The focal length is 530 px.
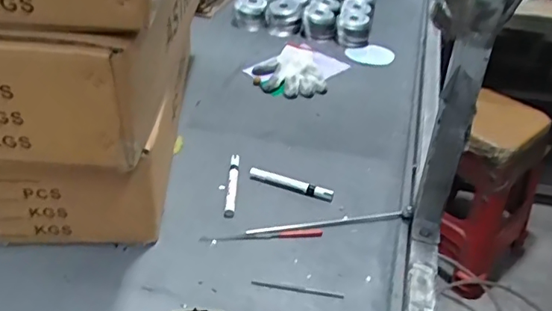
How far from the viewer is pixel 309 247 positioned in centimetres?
75.5

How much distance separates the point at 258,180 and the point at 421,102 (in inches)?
15.88

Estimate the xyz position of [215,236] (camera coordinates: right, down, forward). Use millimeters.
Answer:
(-88, 117, 763)

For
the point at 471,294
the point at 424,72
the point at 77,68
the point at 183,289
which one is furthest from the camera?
the point at 471,294

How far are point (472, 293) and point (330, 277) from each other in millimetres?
1180

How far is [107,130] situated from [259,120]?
465 millimetres

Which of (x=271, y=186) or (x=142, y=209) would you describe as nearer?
(x=142, y=209)

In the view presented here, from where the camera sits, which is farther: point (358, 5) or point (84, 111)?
point (358, 5)

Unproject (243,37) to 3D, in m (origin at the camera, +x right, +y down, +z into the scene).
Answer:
(-0.079, -0.289, 1.294)

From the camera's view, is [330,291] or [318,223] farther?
[318,223]

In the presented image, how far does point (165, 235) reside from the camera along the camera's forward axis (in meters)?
0.75

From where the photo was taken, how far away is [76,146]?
584mm

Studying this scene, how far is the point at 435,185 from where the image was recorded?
0.78 meters

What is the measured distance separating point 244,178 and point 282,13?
59.3cm

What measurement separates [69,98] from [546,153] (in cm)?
219.9

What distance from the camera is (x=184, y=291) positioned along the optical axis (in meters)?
0.68

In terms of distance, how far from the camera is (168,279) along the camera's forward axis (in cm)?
69.1

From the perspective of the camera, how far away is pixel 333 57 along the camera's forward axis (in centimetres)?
129.4

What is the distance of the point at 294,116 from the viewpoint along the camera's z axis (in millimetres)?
1029

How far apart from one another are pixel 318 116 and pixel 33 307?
58.6 cm

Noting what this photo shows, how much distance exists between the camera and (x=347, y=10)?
51.52 inches

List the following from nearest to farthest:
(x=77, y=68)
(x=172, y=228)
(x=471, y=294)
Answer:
1. (x=77, y=68)
2. (x=172, y=228)
3. (x=471, y=294)

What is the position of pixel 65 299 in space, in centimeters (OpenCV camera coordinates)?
(-26.5, 18.0, 66.5)
